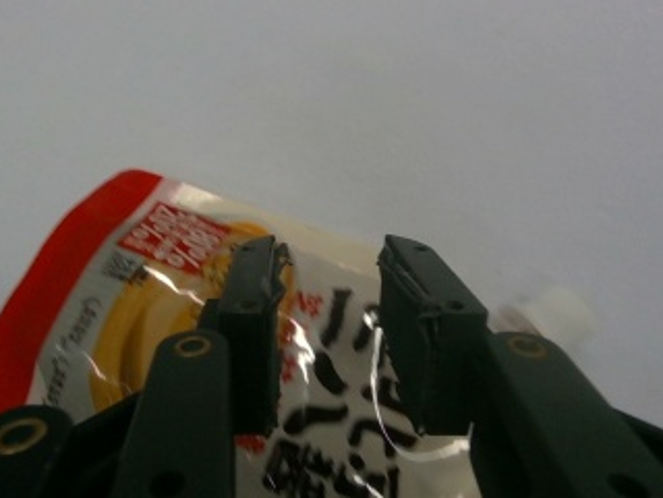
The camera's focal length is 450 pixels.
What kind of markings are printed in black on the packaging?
Bold Japanese-style characters
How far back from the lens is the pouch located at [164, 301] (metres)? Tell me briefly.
The pouch located at [164, 301] sits about 0.128 m away.
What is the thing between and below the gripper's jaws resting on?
It is lying on a plain, pale surface.
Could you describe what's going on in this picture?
A dark two-fingered gripper is positioned over a shiny plastic pouch with a red end, yellow artwork and bold black lettering. A white cap-like piece shows at the right, and the background is a plain, pale grey surface.
